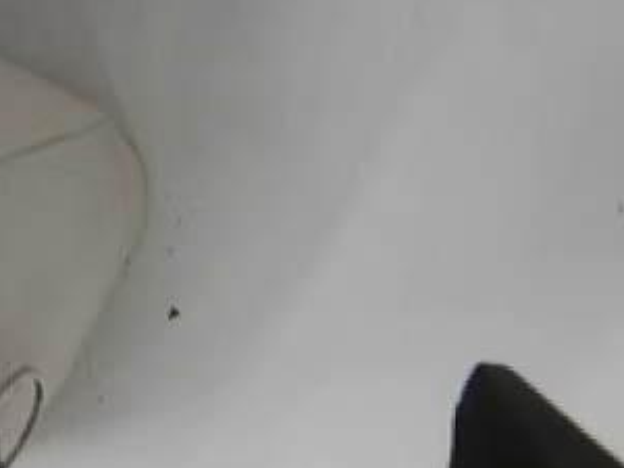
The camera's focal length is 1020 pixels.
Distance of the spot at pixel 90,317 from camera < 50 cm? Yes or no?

Yes.

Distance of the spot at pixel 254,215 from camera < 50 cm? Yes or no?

Yes.

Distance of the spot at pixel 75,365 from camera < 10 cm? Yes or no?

No.

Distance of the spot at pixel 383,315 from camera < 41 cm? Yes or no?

Yes.

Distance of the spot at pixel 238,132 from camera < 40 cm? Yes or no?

Yes.

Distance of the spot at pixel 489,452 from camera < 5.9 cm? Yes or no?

No.

